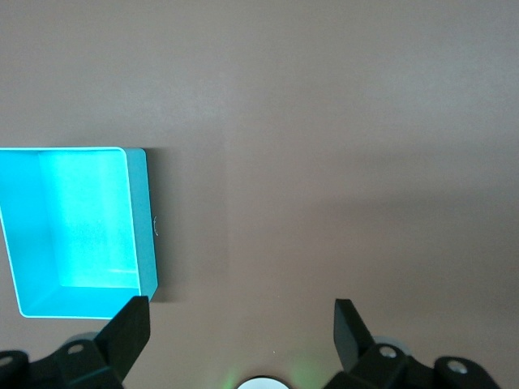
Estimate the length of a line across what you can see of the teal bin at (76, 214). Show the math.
Actual span ≈ 32.9 cm
Edges: (76, 148), (79, 318)
Apparent span = sqrt((79 - 76)^2 + (318 - 148)^2) = 170 px
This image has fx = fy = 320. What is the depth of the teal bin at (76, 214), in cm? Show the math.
Distance from the camera = focal length * actual span / apparent span = 320 * 32.9 / 170 = 61.9 cm
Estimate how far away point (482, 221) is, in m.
0.614
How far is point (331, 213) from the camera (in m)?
0.624
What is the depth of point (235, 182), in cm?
61.9
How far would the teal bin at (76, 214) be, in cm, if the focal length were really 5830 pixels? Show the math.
Distance from the camera = focal length * actual span / apparent span = 5830 * 32.9 / 170 = 1128.3 cm
